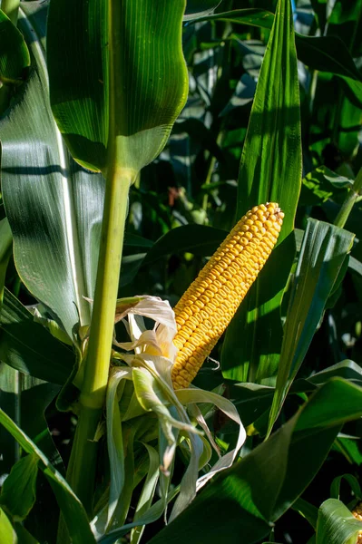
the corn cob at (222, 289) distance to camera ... 82.8 cm
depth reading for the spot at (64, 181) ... 93.8 cm
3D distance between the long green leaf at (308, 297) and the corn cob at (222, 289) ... 7.7 cm
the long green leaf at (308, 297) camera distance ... 83.1 cm
